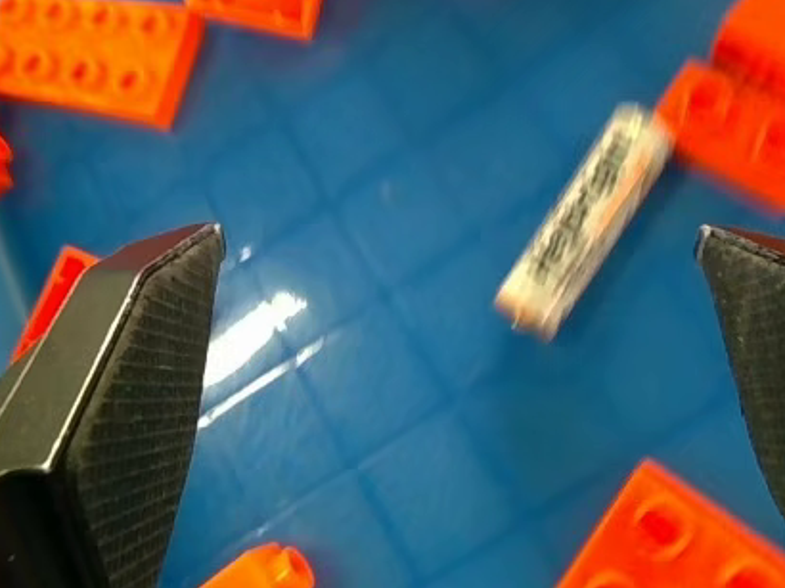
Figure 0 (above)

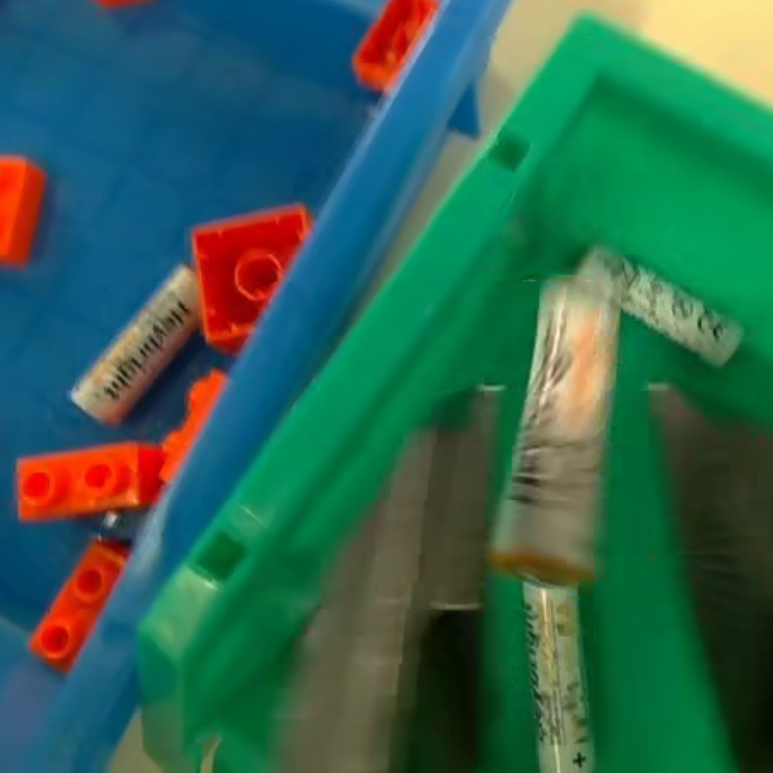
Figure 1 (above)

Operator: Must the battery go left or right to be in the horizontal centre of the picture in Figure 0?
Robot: left
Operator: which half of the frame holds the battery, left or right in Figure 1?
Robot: left
